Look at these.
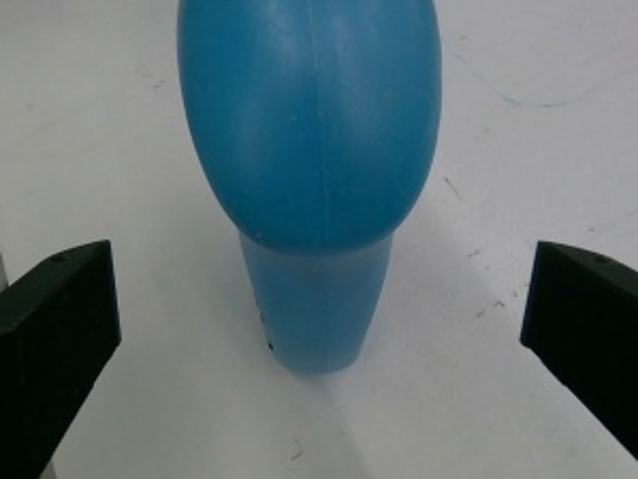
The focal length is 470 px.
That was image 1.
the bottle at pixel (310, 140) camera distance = 8.0cm.
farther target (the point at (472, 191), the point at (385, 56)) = The point at (472, 191).
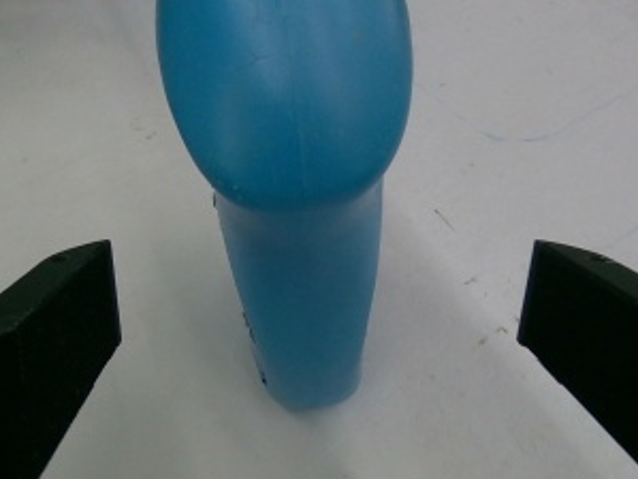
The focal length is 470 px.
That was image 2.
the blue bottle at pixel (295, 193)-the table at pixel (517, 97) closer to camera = The blue bottle.
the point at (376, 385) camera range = 20.8cm.
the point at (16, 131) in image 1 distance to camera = 28.0cm.
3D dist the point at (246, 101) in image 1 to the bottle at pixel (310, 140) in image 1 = 1.3cm.
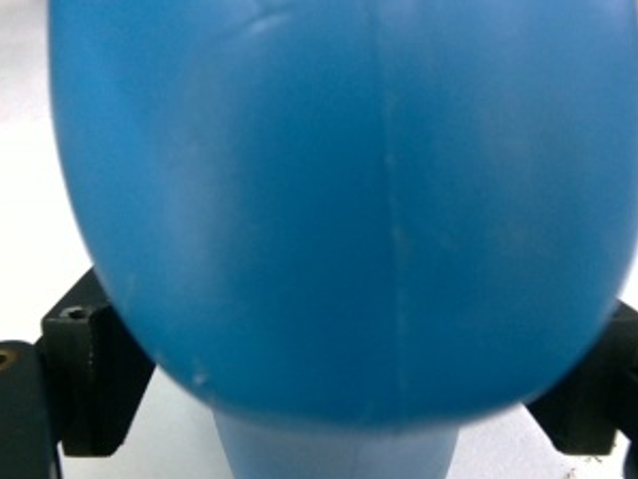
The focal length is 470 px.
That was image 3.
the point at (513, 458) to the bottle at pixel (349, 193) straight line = 15.3cm.
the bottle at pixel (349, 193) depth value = 4.8cm.
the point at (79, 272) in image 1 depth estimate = 7.7cm.
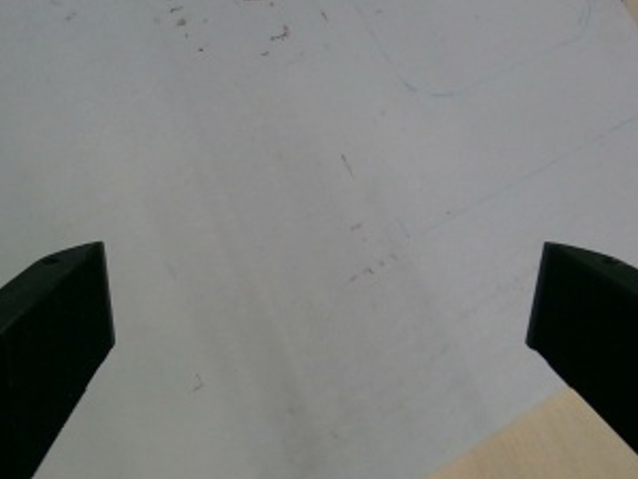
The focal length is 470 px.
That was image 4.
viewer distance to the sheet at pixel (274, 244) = 27.3cm.
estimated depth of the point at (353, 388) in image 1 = 21.4cm.
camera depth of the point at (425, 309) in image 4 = 28.7cm.
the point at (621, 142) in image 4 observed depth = 34.8cm.
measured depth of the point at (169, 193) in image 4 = 26.5cm.
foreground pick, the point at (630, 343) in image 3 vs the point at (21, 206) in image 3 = The point at (630, 343) in image 3.
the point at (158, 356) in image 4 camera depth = 24.6cm.
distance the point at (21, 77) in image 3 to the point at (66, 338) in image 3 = 35.5cm.
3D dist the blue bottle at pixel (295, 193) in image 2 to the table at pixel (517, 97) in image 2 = 28.2cm.
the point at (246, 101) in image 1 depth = 7.9cm.
